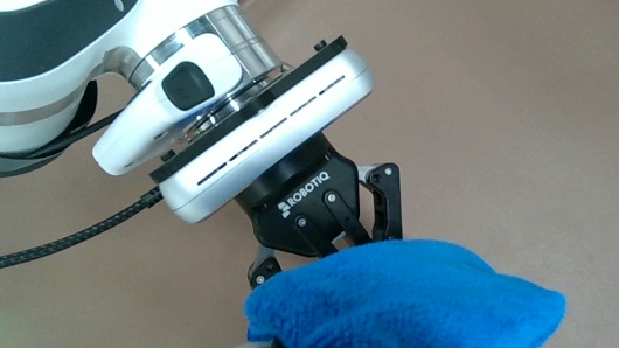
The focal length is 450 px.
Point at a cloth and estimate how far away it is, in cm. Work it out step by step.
Position in the image: (422, 300)
Opposite edges: (245, 303), (558, 325)
Size in pixels = sqrt((558 - 245)^2 + (325 - 303)^2) = 314 px
True size: about 9.9 cm
Depth = focal length * true size / size in pixels = 450 * 9.9 / 314 = 14.2 cm
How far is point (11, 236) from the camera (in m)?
0.606
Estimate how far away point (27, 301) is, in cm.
58.1
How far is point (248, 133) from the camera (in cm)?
23.0
